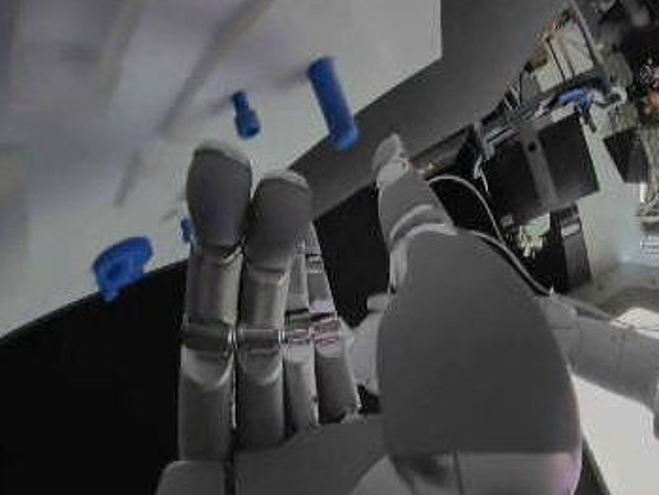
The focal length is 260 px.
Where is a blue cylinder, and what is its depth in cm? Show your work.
Pixel: (341, 127)
Endpoints: (317, 61), (349, 148)
Size in pixels = √((349 - 317)² + (148 - 61)²) = 93 px
Actual size ≈ 4.6 cm
Distance from the camera = focal length · actual size / size in pixels = 260 · 4.6 / 93 = 12.9 cm
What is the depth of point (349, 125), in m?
0.124
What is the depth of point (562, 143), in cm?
81.8
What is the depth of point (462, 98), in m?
0.340
